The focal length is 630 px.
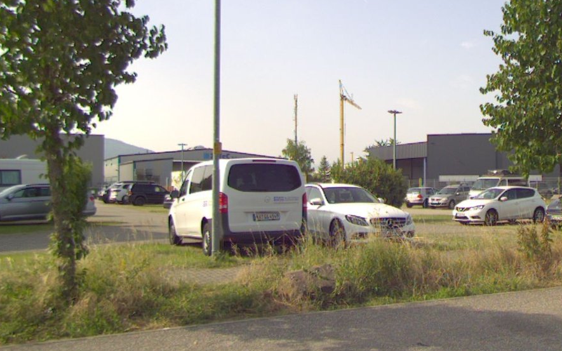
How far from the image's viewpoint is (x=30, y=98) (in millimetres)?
7358

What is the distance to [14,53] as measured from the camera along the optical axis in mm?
6862

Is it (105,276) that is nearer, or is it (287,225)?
(105,276)

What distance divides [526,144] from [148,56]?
238 inches

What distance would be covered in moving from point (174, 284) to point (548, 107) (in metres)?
6.36

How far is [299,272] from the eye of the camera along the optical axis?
26.4ft

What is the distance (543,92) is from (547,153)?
3.18 feet

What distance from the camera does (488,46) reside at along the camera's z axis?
1078cm

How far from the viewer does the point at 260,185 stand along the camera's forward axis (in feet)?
40.0

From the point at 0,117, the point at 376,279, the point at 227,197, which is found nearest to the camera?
the point at 0,117

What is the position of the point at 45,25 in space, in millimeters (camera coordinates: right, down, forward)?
(-2251, -1408, 6491)

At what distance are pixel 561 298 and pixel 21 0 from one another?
23.2ft

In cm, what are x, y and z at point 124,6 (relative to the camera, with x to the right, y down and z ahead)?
(-163, -173, 699)

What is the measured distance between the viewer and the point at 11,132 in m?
6.77

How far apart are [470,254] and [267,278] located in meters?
3.76

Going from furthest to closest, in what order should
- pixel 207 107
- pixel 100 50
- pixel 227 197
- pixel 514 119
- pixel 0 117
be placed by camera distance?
pixel 227 197, pixel 207 107, pixel 514 119, pixel 100 50, pixel 0 117

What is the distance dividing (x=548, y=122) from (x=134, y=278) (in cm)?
689

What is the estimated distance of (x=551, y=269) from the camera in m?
9.45

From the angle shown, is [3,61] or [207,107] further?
[207,107]

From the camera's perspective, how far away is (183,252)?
1237 centimetres

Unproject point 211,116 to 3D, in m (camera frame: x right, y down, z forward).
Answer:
(-1.17, -1.00, 11.29)

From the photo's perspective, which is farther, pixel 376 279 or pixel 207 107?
pixel 207 107

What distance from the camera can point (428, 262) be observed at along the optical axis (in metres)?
9.00
